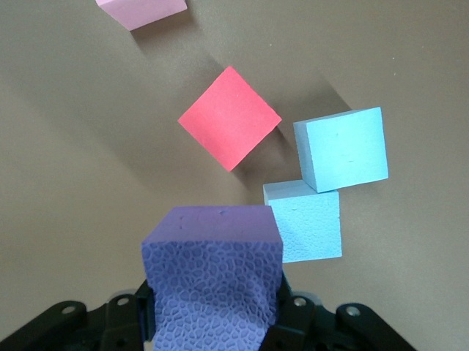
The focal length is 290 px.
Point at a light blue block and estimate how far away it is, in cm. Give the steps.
Position in the image: (341, 145)
Edges: (299, 157), (384, 143)
Size in the image = √((384 − 299)² + (157 − 143)²) = 86 px
True size ≈ 7.3 cm
Depth = focal length × true size ÷ size in the image = 290 × 7.3 ÷ 86 = 24.6 cm
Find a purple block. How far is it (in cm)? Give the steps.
Position in the image: (212, 257)
Edges: (146, 277), (281, 277)
Size in the image = 281 − 146 = 135 px
True size ≈ 6.0 cm
Depth = focal length × true size ÷ size in the image = 290 × 6.0 ÷ 135 = 12.9 cm
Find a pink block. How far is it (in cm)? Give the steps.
Position in the image: (230, 118)
Edges: (204, 93), (256, 145)
Size in the image = √((256 − 204)² + (145 − 93)²) = 74 px
True size ≈ 5.9 cm
Depth = focal length × true size ÷ size in the image = 290 × 5.9 ÷ 74 = 23.1 cm
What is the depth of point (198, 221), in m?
0.146
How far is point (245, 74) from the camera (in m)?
0.279
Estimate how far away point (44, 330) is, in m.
0.094
